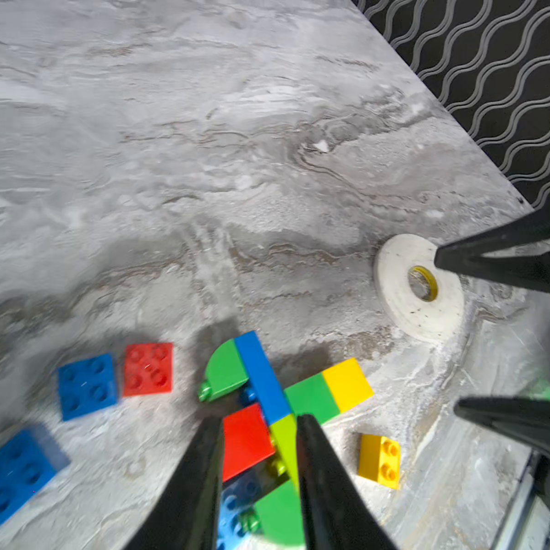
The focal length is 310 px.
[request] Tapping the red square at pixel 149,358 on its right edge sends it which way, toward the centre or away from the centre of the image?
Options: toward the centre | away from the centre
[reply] away from the centre
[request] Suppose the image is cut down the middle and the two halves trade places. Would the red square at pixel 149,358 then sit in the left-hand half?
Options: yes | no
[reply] no
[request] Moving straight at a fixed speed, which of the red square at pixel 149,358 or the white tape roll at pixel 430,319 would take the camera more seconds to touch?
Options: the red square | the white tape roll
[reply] the white tape roll
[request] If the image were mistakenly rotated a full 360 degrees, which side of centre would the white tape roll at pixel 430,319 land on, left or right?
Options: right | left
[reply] right
